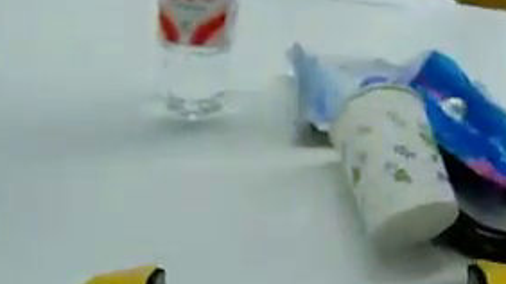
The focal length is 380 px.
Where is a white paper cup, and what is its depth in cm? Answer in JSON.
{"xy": [381, 132], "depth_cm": 21.2}
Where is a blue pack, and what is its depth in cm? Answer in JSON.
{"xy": [472, 128], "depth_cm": 27.9}
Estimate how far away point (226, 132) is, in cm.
27.6
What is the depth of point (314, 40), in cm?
43.5
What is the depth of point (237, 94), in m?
0.316
